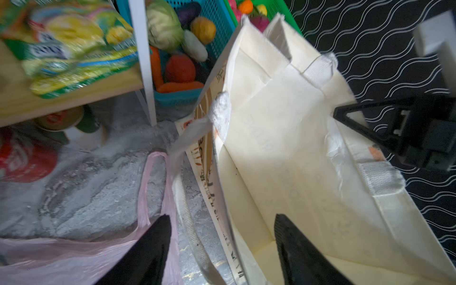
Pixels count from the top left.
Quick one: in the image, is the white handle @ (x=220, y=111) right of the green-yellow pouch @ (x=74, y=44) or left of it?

right

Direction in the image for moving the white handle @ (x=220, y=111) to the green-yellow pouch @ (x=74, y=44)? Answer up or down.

up

